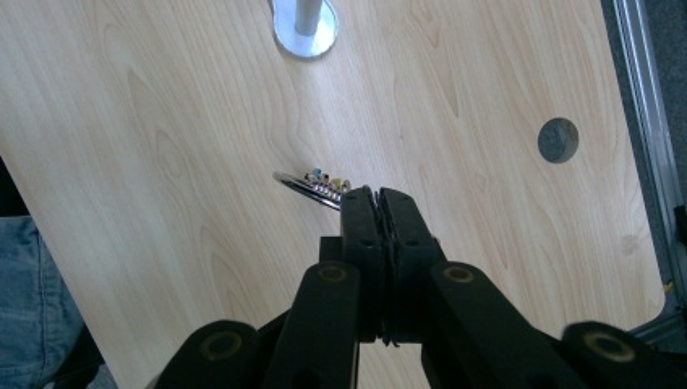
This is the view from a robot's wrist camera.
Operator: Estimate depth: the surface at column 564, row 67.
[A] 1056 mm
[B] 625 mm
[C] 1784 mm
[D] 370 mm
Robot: D
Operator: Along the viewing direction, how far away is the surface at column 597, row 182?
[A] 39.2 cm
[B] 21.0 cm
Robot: A
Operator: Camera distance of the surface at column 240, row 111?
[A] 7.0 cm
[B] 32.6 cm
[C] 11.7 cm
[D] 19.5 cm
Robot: B
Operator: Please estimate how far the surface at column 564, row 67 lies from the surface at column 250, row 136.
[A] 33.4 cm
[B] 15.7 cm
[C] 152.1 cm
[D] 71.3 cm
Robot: A
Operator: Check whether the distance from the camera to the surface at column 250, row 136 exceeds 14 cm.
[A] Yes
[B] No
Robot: A
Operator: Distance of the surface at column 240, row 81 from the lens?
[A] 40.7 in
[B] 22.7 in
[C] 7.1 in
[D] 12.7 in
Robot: D
